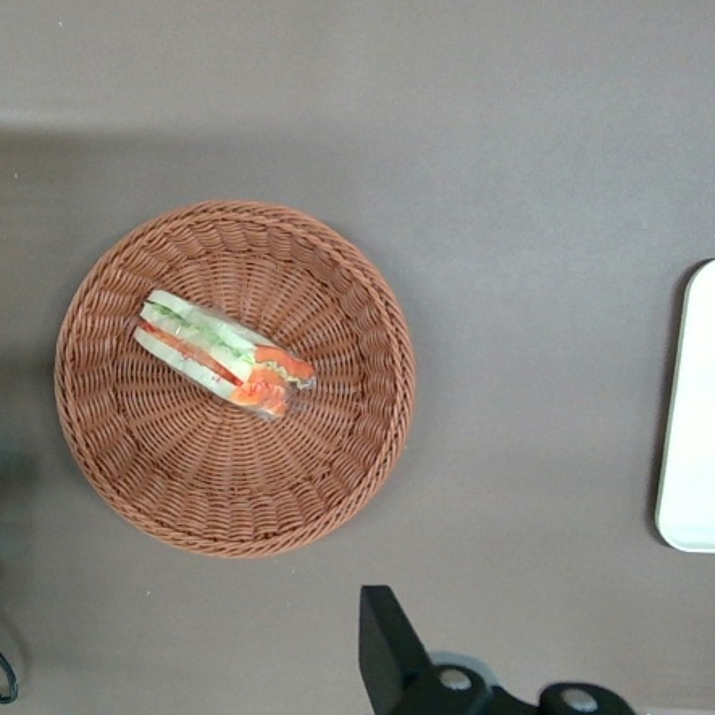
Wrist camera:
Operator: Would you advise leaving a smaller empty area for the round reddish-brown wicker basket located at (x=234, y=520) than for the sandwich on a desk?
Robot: No.
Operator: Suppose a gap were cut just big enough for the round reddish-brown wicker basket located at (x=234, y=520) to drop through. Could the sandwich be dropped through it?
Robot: Yes.
